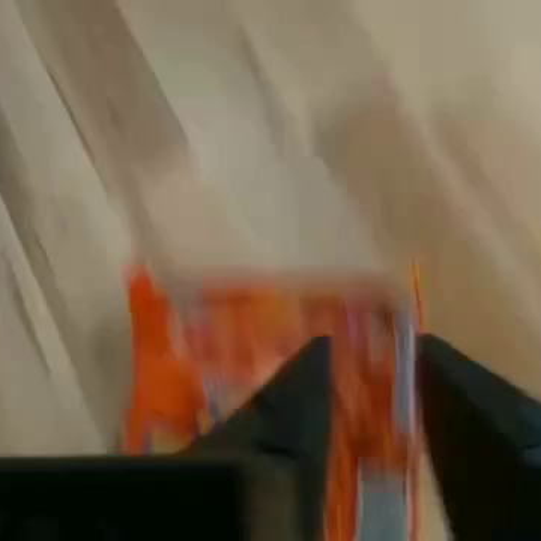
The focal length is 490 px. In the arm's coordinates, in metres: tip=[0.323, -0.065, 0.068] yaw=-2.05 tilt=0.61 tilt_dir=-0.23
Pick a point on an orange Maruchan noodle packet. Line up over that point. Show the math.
Orange Maruchan noodle packet: pixel (214, 344)
Spot straight below the gripper: (389, 361)
Error right in the image ≈ -0.056 m
Error up in the image ≈ 0.005 m
Image right, in the arm's axes = (cos(yaw), sin(yaw)) = (cos(-2.05), sin(-2.05)) = (-0.461, -0.887)
Image up, in the arm's axes = (-sin(yaw), cos(yaw)) = (0.887, -0.461)
Move = error right × image right + error up × image up = -0.056 × (-0.461, -0.887) + 0.005 × (0.887, -0.461) = (0.030, 0.047) m
New position = tip + move = (0.323, -0.065) + (0.030, 0.047) = (0.353, -0.018) m
Length of the move = √(0.030² + 0.047²) = 0.056 m
Lined up already (within 0.02 m)? 0.056 ≥ 0.02, so no
